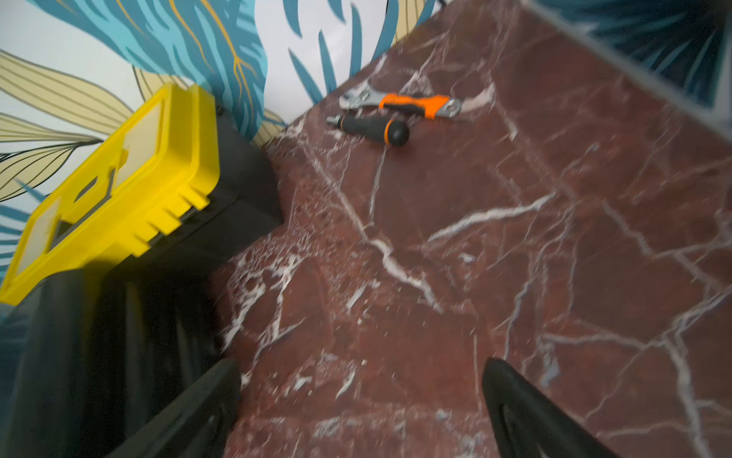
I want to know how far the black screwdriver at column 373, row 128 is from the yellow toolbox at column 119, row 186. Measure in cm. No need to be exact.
31 centimeters

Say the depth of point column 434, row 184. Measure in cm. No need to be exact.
32 centimeters

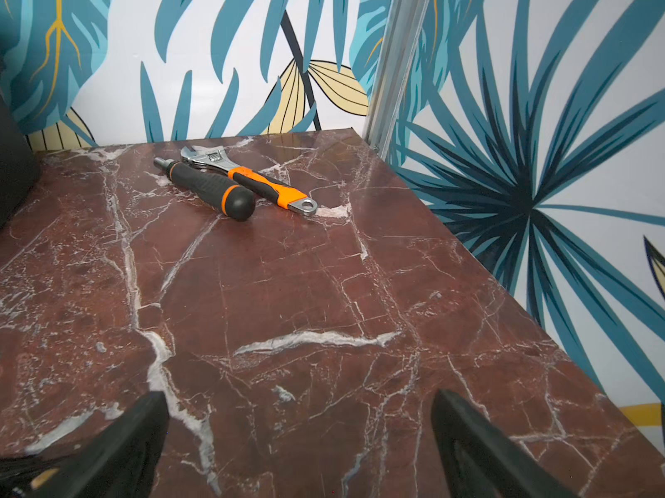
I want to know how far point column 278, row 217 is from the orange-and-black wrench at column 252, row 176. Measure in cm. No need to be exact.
6 centimeters

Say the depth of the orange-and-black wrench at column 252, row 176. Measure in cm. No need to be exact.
33 centimeters

